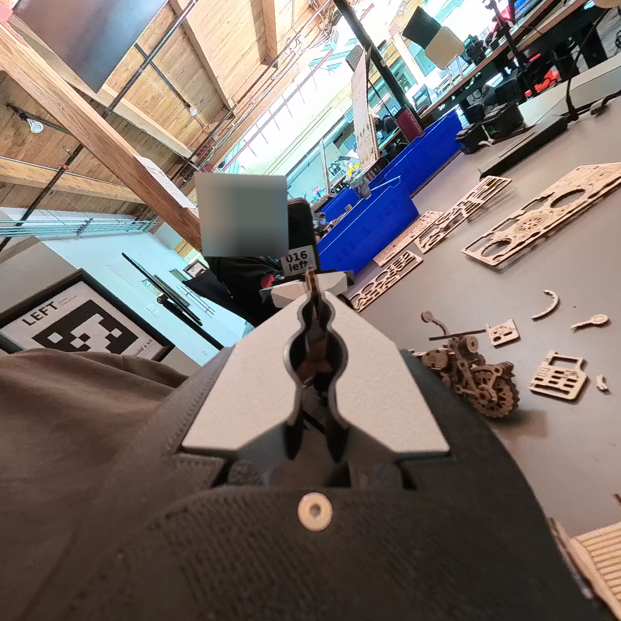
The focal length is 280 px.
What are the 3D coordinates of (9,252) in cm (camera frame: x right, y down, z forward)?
(-371.5, -70.7, 358.6)

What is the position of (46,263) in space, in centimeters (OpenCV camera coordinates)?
(-334.3, -58.5, 366.5)

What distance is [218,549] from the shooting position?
4.4cm

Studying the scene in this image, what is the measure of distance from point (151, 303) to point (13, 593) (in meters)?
4.904

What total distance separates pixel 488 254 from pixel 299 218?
0.255 m

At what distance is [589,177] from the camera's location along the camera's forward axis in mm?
320

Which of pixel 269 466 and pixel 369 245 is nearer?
pixel 269 466

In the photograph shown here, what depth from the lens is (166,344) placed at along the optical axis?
2.758 feet

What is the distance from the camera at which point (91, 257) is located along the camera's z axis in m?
4.150

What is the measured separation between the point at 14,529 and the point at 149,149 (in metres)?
6.117

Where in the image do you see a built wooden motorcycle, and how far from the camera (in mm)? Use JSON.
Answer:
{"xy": [467, 375], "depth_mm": 208}

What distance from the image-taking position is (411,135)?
1.113 m

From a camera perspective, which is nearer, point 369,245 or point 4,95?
point 369,245

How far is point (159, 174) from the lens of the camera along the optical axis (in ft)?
6.468

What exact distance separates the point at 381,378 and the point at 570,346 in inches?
8.33

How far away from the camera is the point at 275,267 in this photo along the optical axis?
1259mm

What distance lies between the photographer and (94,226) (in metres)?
4.314

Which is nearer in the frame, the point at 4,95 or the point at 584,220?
the point at 584,220
